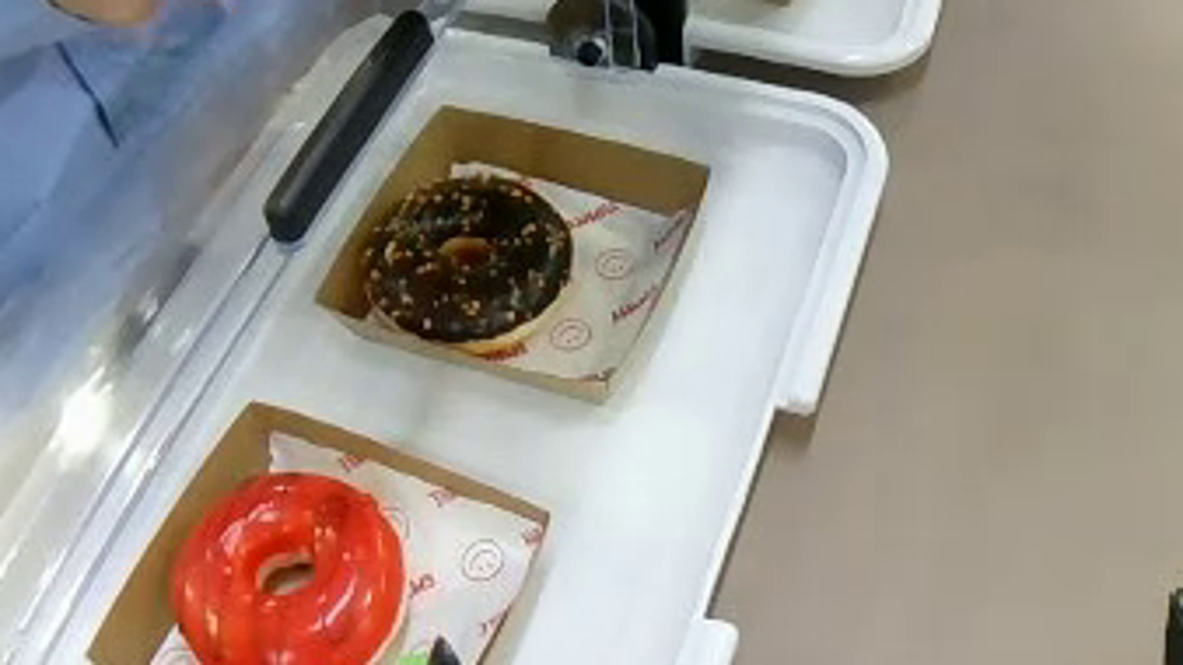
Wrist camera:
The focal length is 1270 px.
Prompt: Which direction, left or right from the camera's perspective, does the red donut at (292, 572) travel if someone pushes it directly away from the chocolate donut at (470, 260)?
(A) left (B) right
Response: (A)

Prompt: Mirror the photo across its vertical centre line. From the red donut at (292, 572), which way is the chocolate donut at (470, 260) now, right or left?
(A) right (B) left
Response: (B)

Prompt: If the brown box at (134, 628) is the target, which direction of camera turn would correct the aim, left or right?
(A) right (B) left
Response: (B)

